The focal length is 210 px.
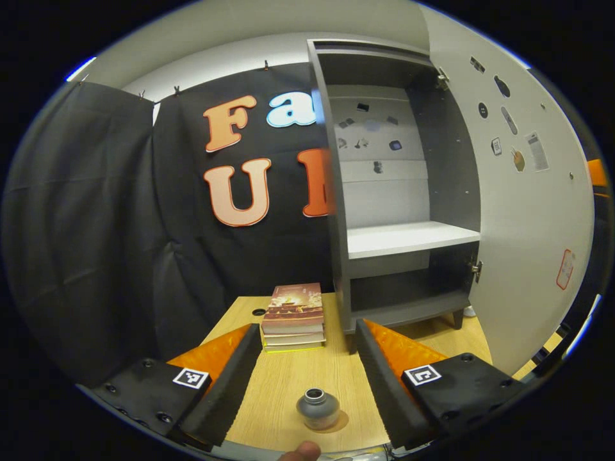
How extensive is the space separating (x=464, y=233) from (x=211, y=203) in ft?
3.19

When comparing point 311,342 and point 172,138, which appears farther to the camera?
point 172,138

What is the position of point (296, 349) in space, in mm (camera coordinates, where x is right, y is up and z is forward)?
(-31, -393, 504)

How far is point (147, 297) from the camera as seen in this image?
25.50 inches

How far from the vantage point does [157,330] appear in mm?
639

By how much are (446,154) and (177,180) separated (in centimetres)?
112.3

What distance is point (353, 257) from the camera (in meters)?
0.38

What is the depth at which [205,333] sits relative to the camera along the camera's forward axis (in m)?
0.89

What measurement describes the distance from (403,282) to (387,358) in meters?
0.56

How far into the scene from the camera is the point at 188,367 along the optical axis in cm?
7.0

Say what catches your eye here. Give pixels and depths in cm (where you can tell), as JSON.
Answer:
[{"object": "coaster", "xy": [339, 423]}, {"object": "cabinet", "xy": [395, 191], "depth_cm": 63.8}, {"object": "wooden table", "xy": [286, 384], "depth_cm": 36.5}]

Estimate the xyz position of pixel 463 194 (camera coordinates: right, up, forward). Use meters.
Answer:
(0.415, 0.111, 0.422)

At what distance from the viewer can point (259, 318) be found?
2.320 ft

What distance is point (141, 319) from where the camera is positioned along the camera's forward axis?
1.897ft

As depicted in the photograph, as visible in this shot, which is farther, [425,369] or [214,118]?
[214,118]

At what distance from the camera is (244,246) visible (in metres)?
0.88

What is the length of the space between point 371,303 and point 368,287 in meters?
0.09

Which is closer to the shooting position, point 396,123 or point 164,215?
point 396,123
